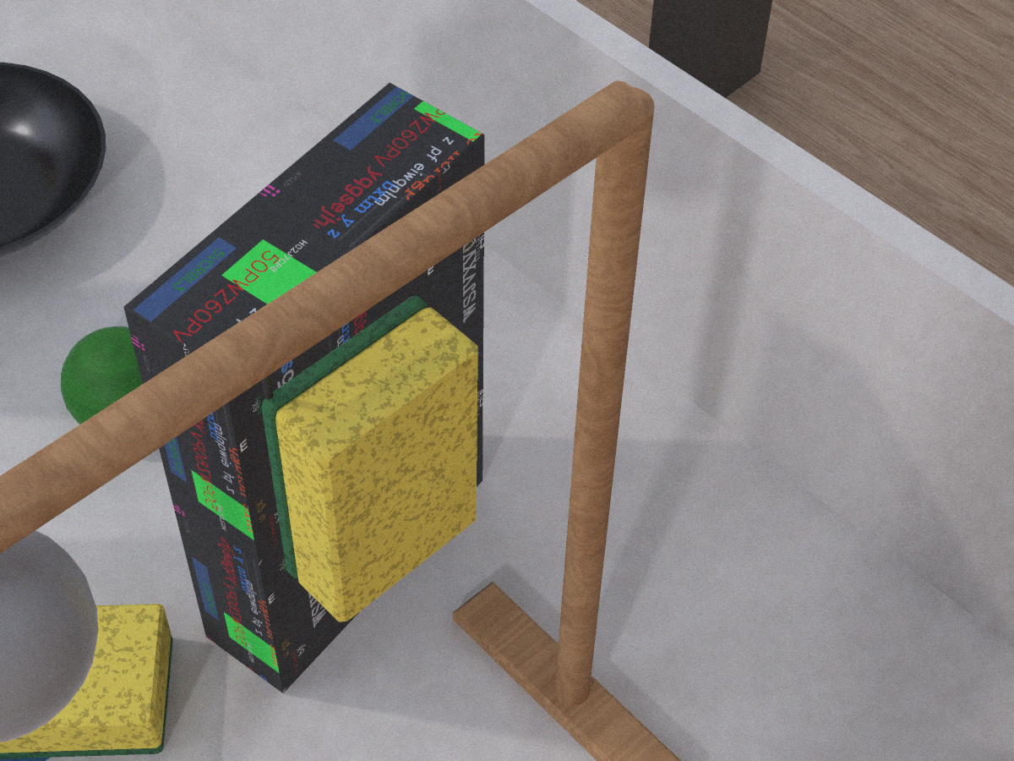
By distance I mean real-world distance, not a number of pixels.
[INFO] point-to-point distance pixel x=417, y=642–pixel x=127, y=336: 247 mm
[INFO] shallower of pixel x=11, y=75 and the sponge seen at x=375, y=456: the sponge seen at x=375, y=456
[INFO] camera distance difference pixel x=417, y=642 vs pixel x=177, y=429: 454 mm
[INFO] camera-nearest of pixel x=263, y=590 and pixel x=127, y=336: pixel x=263, y=590
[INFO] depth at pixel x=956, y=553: 950 mm
